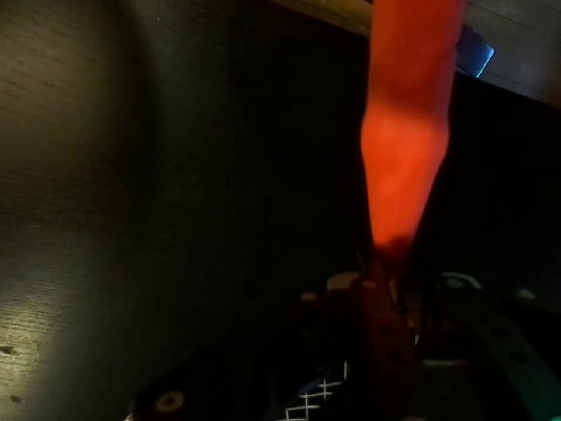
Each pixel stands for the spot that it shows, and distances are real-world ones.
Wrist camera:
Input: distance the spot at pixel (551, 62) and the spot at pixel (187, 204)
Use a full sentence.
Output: The distance of the spot at pixel (551, 62) from the spot at pixel (187, 204) is about 1.098 m.
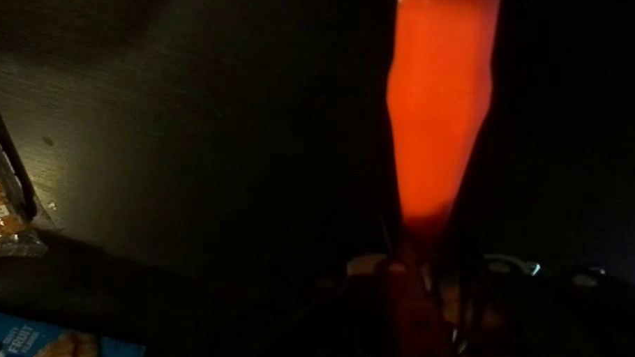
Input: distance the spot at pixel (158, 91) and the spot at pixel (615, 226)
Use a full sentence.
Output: The distance of the spot at pixel (158, 91) from the spot at pixel (615, 226) is about 0.464 m.
